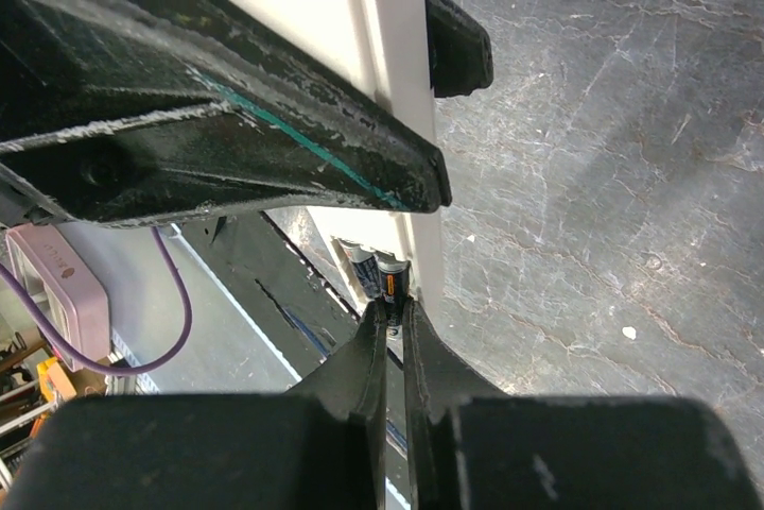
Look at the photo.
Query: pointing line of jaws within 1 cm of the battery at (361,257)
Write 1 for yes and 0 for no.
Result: 0
